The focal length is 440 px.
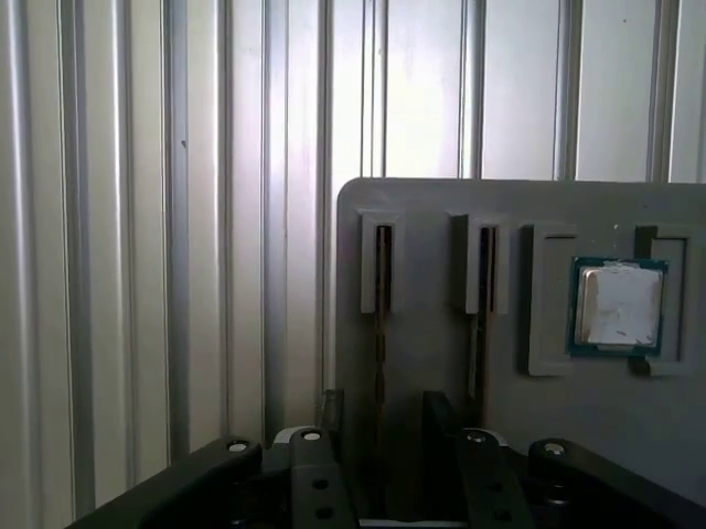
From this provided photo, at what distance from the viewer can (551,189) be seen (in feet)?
0.554

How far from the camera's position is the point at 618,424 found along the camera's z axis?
0.577 ft

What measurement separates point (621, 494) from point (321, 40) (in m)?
0.175

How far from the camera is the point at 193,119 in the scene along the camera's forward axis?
17.4 cm

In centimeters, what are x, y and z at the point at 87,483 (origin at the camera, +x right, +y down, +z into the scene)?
(-11.3, 9.1, 18.3)

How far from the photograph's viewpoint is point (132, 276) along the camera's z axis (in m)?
0.178

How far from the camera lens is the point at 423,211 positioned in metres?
0.168

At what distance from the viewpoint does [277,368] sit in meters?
0.181

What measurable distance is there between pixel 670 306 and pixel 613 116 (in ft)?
0.259

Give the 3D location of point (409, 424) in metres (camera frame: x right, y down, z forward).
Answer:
(0.022, 0.062, 0.173)

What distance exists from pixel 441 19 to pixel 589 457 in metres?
0.162

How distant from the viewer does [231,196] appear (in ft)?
0.577

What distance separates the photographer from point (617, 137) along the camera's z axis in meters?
0.176

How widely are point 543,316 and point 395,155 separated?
8.5 cm

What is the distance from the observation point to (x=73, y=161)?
0.174 meters

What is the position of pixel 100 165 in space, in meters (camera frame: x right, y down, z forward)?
(-0.102, -0.042, 0.174)

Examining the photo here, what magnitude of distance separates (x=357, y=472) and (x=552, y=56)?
0.185 metres

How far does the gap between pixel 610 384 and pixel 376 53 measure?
163mm
